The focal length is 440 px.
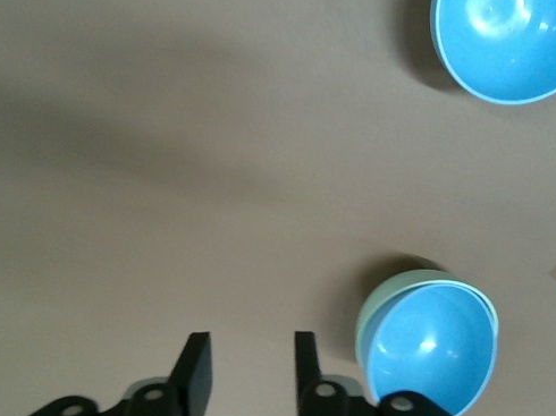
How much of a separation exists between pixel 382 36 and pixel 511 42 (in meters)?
0.104

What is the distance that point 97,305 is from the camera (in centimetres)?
43.8

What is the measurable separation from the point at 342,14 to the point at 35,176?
0.294 m

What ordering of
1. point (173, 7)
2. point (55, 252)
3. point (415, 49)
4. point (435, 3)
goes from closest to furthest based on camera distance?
point (435, 3) → point (173, 7) → point (415, 49) → point (55, 252)

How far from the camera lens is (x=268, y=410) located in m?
0.510

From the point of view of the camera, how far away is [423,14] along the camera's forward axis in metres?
0.350

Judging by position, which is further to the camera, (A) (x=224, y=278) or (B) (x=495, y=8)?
(A) (x=224, y=278)

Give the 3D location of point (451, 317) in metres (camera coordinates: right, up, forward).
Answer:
(0.173, -0.110, 0.442)

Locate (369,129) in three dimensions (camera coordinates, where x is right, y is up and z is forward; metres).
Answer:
(0.081, 0.069, 0.385)

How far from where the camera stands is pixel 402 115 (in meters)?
0.382

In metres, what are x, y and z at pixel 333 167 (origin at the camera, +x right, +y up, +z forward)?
(0.050, 0.037, 0.397)

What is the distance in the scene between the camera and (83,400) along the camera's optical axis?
115 mm

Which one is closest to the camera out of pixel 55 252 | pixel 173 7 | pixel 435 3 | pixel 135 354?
pixel 435 3

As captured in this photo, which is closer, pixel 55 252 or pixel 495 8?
pixel 495 8

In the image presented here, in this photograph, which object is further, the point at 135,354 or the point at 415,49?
the point at 135,354

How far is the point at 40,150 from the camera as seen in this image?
371 millimetres

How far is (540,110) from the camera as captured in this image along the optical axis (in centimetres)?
39.0

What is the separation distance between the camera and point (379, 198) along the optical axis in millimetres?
414

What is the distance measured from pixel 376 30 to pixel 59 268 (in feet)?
1.172

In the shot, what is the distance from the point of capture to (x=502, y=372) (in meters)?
0.513

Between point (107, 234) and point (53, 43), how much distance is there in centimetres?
16.9

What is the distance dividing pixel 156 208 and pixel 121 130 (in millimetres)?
75

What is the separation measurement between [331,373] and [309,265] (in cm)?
14.2
